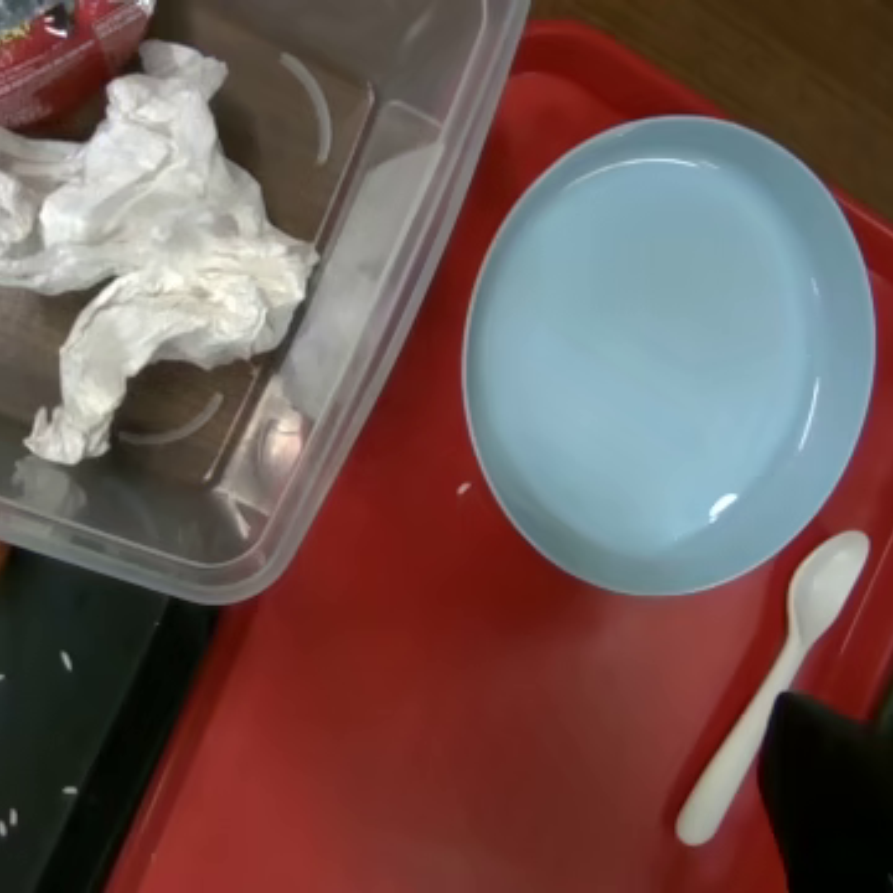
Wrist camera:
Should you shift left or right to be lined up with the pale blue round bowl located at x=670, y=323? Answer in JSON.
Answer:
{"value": "right"}
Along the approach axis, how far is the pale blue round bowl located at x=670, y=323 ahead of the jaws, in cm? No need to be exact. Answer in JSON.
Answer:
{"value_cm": 25}
